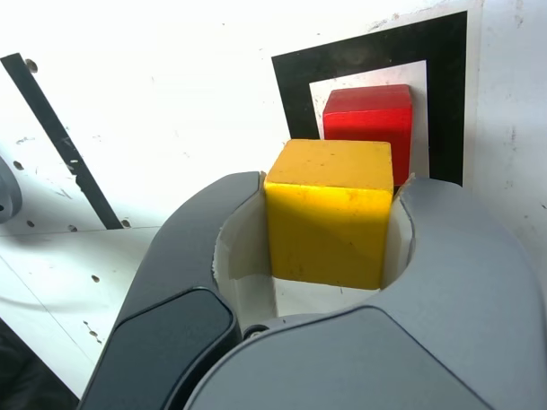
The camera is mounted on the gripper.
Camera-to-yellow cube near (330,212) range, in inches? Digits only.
4.2
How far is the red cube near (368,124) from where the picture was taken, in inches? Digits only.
6.4
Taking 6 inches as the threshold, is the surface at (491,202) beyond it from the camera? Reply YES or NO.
YES
